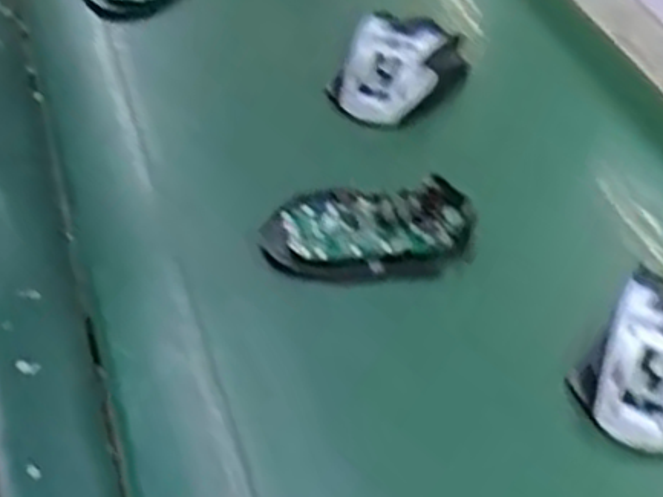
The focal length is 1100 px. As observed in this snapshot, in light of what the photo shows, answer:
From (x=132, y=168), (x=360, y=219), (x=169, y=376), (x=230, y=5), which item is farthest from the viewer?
(x=230, y=5)

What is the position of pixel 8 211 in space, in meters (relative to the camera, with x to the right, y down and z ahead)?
(-0.177, -0.020, 0.613)

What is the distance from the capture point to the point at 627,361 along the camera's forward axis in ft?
1.707

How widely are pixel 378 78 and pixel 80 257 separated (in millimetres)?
231

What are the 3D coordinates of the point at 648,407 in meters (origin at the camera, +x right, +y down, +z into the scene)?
(0.149, 0.075, 0.515)

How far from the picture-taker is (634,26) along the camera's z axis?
2.696ft

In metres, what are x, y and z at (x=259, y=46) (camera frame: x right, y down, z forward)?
(-0.052, -0.146, 0.800)

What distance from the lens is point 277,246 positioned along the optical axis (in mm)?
605

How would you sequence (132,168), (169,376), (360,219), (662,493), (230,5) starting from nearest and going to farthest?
(662,493), (169,376), (360,219), (132,168), (230,5)

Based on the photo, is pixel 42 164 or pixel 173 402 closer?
pixel 173 402

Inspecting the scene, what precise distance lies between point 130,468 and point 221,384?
0.070 meters

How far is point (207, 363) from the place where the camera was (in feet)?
1.853

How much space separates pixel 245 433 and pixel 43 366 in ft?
0.339

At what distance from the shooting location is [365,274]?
595 mm

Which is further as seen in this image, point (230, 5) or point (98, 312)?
point (230, 5)

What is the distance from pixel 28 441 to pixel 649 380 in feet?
0.944

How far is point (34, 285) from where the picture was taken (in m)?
0.578

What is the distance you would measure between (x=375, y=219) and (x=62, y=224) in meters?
0.176

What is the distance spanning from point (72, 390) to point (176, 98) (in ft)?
0.898

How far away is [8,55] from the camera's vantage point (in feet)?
2.496

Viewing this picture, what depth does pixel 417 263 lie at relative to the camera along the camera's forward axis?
601 mm

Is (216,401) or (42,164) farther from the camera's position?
(42,164)

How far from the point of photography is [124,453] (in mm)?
509
